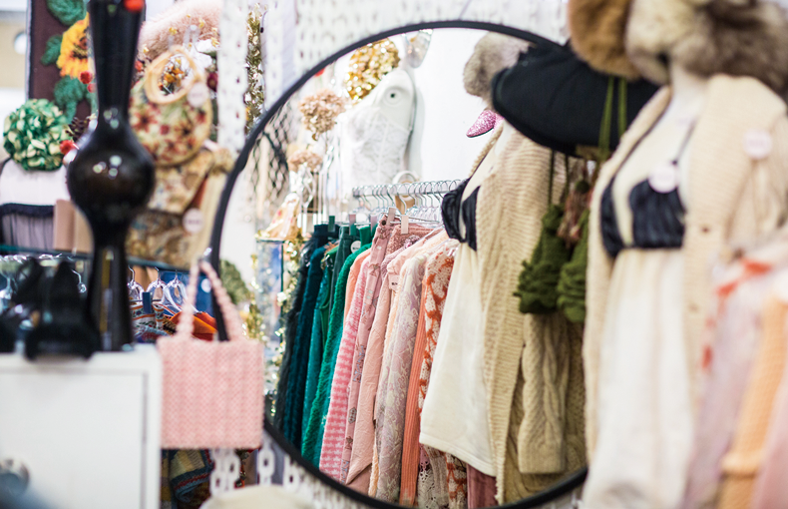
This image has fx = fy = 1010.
Query: What does the checked tote bag at (210, 381) measure across?
Result: 0.17 metres
Query: camera to the checked tote bag at (210, 381) distance pls
Result: 1.73 metres
Query: longest dimension the checked tote bag at (210, 381)
Result: 0.32 metres
